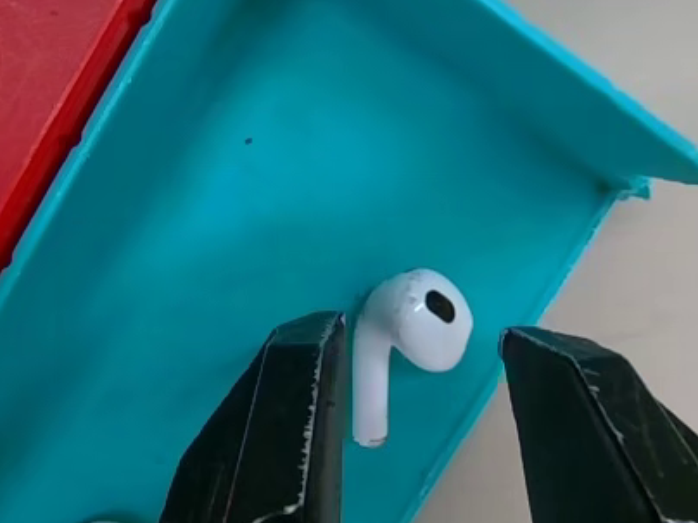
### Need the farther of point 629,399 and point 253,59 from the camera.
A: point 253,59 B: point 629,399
A

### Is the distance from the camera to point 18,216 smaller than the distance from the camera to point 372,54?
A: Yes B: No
A

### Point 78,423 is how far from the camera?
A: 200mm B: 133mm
B

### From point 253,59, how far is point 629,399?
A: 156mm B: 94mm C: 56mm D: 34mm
B

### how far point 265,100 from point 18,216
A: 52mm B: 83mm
A

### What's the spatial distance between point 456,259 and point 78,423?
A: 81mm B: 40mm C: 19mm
A

